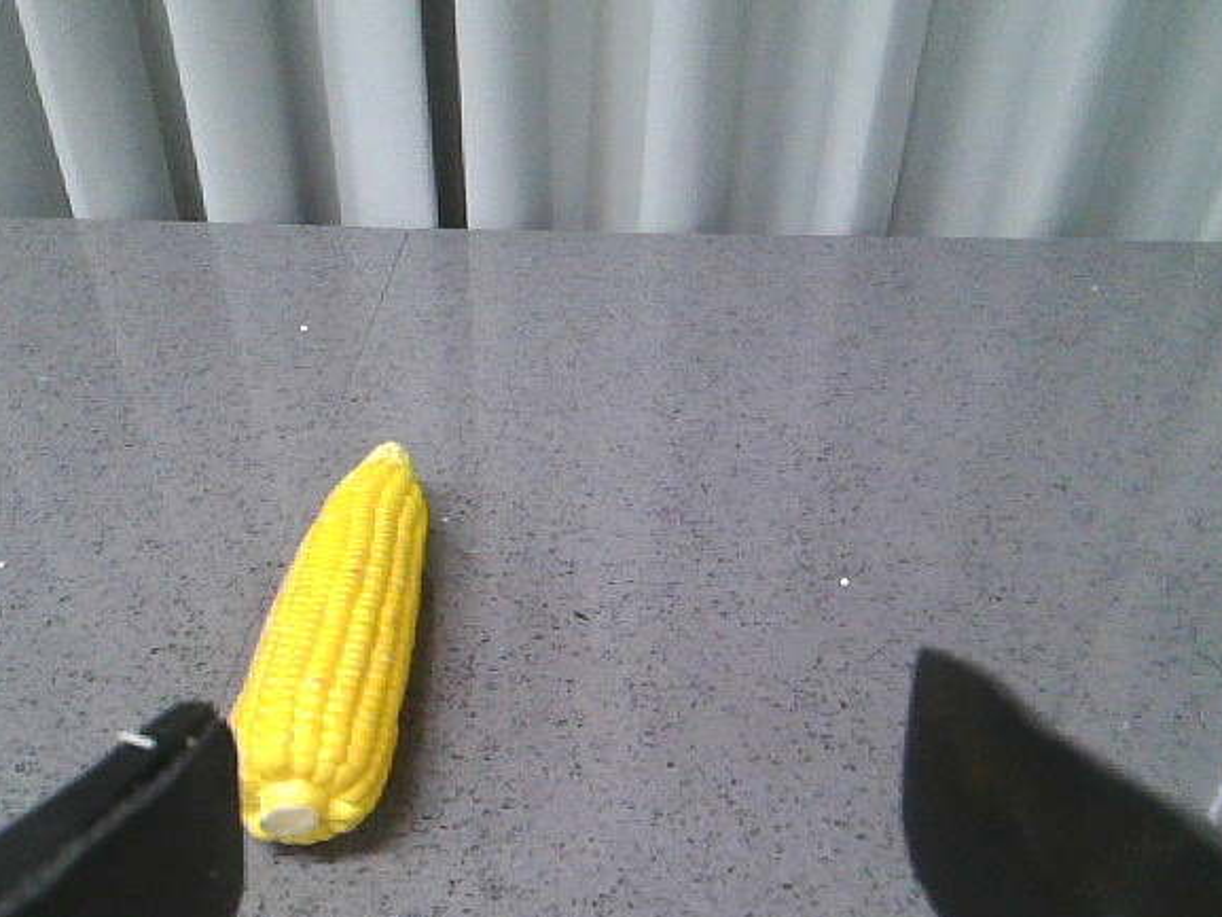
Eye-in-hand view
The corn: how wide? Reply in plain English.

Roughly 4.7 centimetres.

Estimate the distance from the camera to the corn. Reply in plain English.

29.5 centimetres, roughly.

